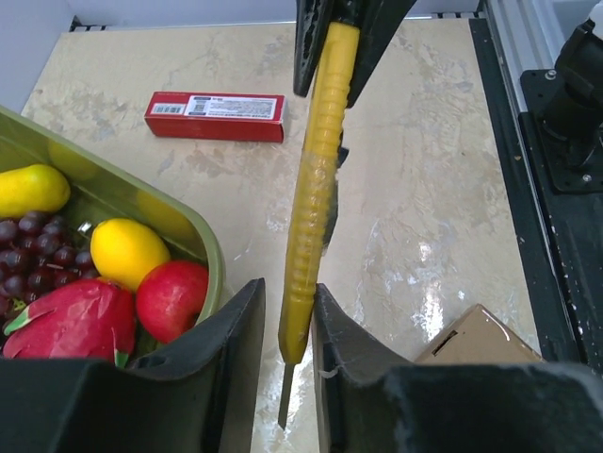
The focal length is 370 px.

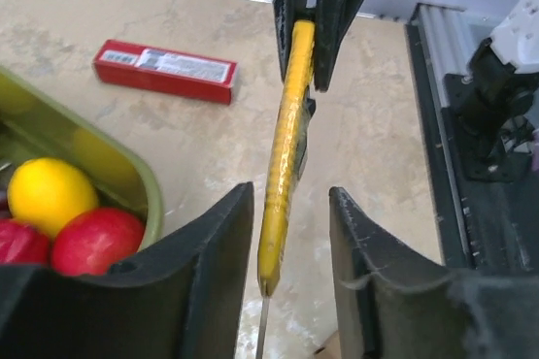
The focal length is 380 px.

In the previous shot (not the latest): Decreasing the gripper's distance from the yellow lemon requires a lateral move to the left.
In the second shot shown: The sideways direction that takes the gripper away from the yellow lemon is right.
